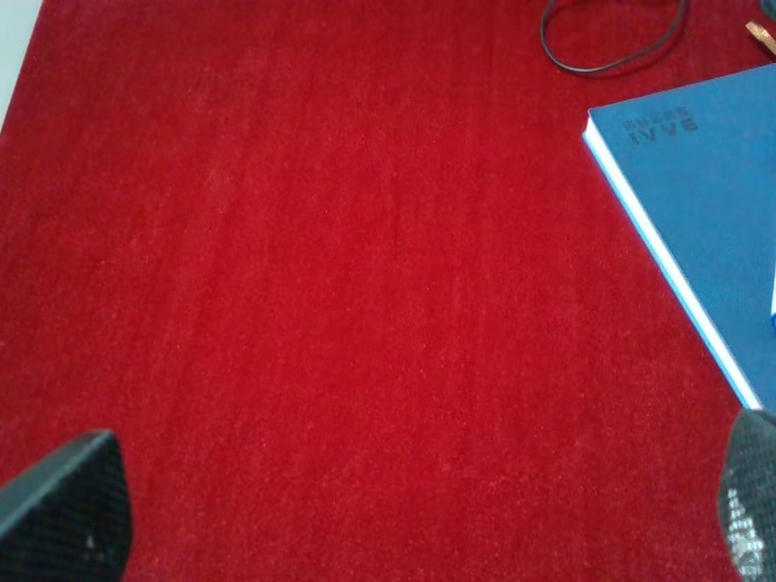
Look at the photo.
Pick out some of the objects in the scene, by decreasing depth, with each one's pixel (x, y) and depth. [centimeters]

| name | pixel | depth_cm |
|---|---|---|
| black cable | [679, 17] | 48.6 |
| blue notebook | [692, 167] | 40.9 |

